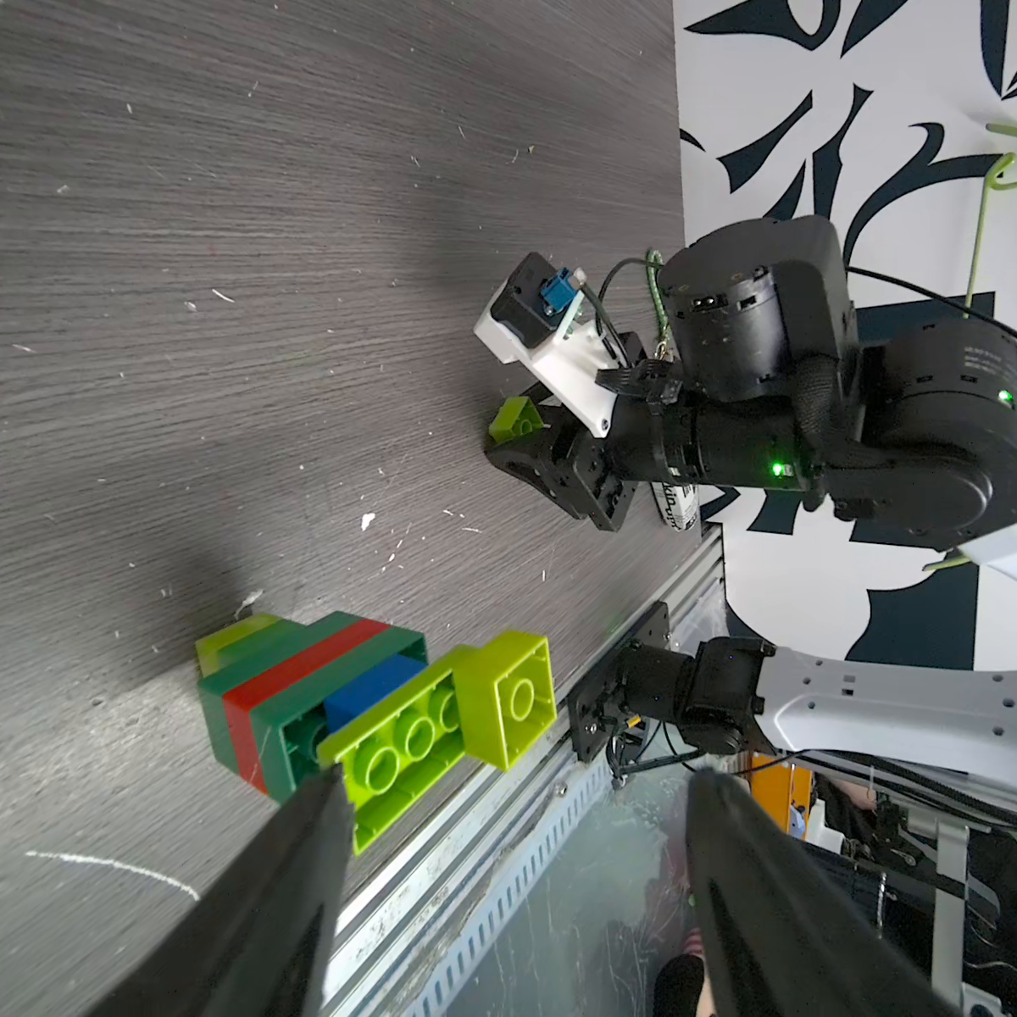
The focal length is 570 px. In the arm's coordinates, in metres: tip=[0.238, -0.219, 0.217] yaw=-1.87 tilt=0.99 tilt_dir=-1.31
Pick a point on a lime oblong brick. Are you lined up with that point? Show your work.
Lime oblong brick: pixel (399, 747)
Spot straight below the gripper: (92, 628)
Error right in the image ≈ 0.045 m
Error up in the image ≈ -0.026 m
Image right, in the arm's axes = (cos(yaw), sin(yaw)) = (cos(-1.87), sin(-1.87)) = (-0.295, -0.956)
Image up, in the arm's axes = (-sin(yaw), cos(yaw)) = (0.956, -0.295)
Move = error right · image right + error up · image up = 0.045 · (-0.295, -0.956) + (-0.026) · (0.956, -0.295) = (-0.038, -0.035) m
Target = tip + move = (0.238, -0.219) + (-0.038, -0.035) = (0.200, -0.254) m
Distance to move = √((-0.038)² + (-0.035)²) = 0.052 m
Lined up (within 0.02 m)? 0.052 ≥ 0.02, so no
